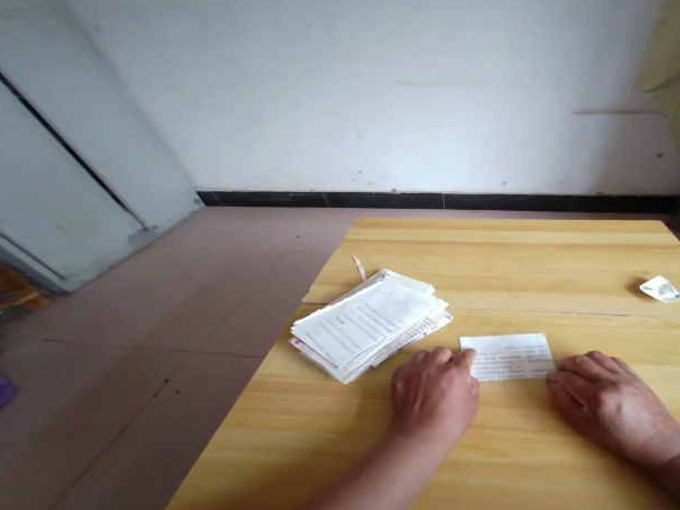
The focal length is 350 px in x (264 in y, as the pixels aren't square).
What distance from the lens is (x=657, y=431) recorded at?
233 mm

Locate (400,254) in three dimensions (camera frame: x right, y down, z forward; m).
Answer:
(0.104, -0.002, 0.602)

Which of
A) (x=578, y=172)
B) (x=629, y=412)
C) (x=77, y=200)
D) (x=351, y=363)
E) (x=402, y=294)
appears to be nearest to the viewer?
(x=629, y=412)

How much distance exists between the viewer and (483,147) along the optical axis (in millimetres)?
1384

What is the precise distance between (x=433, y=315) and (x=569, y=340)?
17.1cm

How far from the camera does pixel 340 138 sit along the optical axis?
63.70 inches

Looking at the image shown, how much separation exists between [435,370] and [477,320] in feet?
0.448

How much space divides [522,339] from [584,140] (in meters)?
1.355

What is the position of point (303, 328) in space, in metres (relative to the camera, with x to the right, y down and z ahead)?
(-0.041, 0.119, 0.463)

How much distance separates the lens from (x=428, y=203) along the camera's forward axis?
5.642 ft

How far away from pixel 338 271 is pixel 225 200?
1.825m

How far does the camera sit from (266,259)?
5.294 feet

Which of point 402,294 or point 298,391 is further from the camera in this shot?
point 402,294

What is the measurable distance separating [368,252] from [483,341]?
294mm

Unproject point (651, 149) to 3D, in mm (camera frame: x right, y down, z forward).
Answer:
(1244, -576, 1139)

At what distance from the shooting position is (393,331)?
0.415 m

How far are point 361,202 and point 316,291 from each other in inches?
55.15

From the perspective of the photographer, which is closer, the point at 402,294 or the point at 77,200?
the point at 402,294

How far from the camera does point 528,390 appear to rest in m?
0.335

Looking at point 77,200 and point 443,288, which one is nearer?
point 443,288

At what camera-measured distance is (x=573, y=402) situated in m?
0.284

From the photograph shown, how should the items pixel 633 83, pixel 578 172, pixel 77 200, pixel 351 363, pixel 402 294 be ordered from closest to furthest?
1. pixel 351 363
2. pixel 402 294
3. pixel 633 83
4. pixel 578 172
5. pixel 77 200

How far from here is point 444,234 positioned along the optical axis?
0.630m
